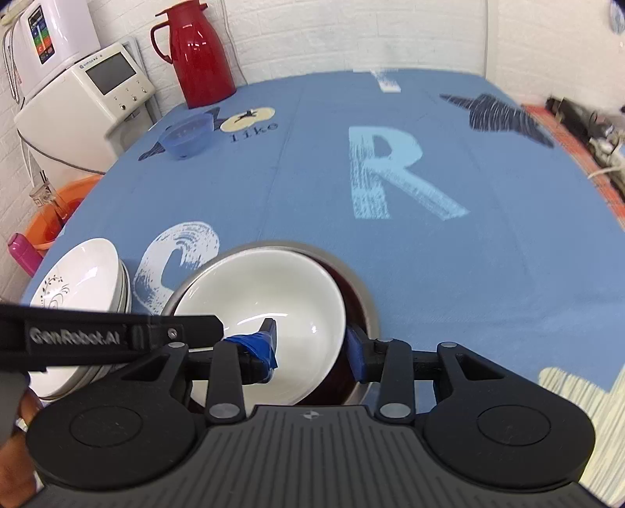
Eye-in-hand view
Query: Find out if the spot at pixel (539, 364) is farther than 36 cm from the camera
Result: Nope
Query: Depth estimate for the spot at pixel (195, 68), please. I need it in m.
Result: It's about 0.563 m away.
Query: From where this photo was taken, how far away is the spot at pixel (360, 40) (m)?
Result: Approximately 0.581 m.
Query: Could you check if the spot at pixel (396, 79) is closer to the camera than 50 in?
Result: Yep
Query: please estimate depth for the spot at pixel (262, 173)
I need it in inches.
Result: Maybe 14.0 in.
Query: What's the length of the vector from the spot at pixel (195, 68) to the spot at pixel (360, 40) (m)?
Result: I'd say 0.414 m.
